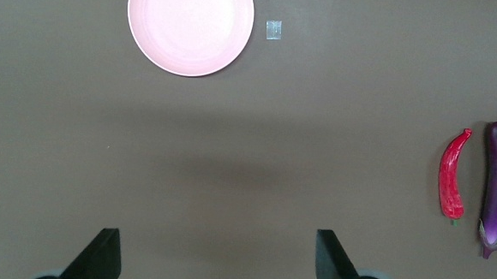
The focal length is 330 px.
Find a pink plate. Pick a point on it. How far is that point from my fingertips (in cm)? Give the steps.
Where the fingertips would meet: at (219, 237), depth ≈ 16.4 cm
Pink plate: at (190, 9), depth ≈ 53.7 cm
Forward = object depth − fingertip depth = 53.7 − 16.4 = 37.3 cm
Right of the fingertips ≈ -7.0 cm
Down from the fingertips ≈ -22.7 cm
Straight-line distance = √(forward² + right² + down²) = √(37.3² + (-7.0)² + (-22.7)²) = 44.2 cm
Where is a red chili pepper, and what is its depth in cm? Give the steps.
Location: (449, 197)
Edges: (448, 218), (457, 137)
Size in pixels = √((457 − 448)² + (218 − 137)²) = 81 px
Actual size ≈ 14.4 cm
Depth = focal length × actual size / size in pixels = 330 × 14.4 / 81 = 58.7 cm
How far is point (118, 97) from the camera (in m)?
0.568
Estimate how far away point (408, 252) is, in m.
0.603
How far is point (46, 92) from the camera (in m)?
0.568
